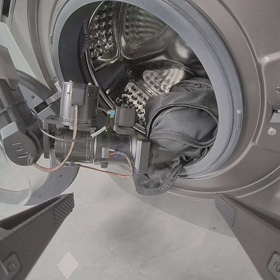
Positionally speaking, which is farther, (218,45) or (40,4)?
(40,4)

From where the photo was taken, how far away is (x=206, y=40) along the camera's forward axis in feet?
0.294

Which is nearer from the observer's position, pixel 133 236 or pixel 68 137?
pixel 68 137

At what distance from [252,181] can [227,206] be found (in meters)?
0.128

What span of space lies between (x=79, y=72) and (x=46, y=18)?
130 mm

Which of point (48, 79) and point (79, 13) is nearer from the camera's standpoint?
point (79, 13)

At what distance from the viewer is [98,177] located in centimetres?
82.5

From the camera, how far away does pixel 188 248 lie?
0.418 metres

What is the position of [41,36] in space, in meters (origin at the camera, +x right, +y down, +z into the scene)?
(-0.187, -0.187, 0.205)

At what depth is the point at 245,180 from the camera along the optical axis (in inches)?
6.93

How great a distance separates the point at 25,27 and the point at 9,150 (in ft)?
0.795

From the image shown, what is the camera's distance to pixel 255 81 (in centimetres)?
9.2

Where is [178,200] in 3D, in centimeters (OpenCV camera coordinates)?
(9.6, 15.1, 35.4)

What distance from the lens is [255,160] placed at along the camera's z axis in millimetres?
143

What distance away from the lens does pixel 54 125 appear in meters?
0.190

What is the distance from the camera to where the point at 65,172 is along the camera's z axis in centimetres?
40.3

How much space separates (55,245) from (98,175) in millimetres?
434
